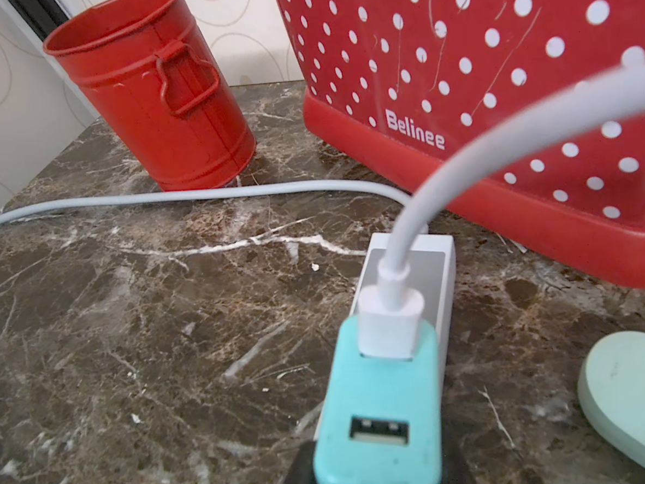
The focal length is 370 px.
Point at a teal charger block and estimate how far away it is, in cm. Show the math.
Position in the image: (377, 454)
Endpoints: (319, 428), (440, 436)
Apparent size = sqrt((440 - 319)^2 + (436 - 428)^2) = 121 px
True size: about 2.5 cm
Depth = focal length * true size / apparent size = 370 * 2.5 / 121 = 7.6 cm
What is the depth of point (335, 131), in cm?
26.4
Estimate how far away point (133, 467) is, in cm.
18.0
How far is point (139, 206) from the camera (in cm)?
31.4
